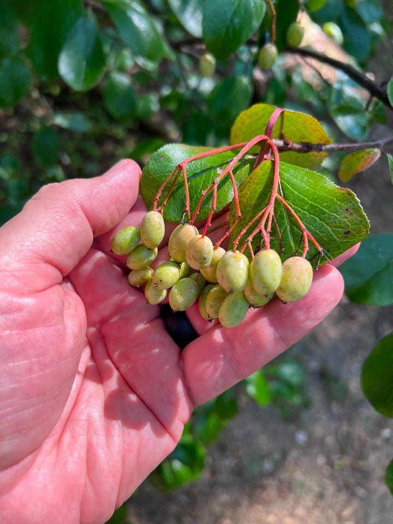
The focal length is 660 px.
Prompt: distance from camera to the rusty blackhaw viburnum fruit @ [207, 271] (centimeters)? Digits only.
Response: 21.3

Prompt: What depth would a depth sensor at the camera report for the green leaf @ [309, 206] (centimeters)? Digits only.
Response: 21.8

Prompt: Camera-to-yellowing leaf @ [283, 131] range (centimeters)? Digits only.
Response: 24.8

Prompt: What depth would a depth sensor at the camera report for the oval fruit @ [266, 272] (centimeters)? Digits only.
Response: 19.2

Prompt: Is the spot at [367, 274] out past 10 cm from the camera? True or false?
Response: True.

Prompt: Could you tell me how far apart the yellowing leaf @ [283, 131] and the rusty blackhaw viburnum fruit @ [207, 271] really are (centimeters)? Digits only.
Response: 6.9

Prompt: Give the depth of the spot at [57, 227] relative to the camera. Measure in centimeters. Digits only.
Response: 23.4

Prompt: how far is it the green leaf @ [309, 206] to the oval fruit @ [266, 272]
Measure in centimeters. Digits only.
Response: 3.7

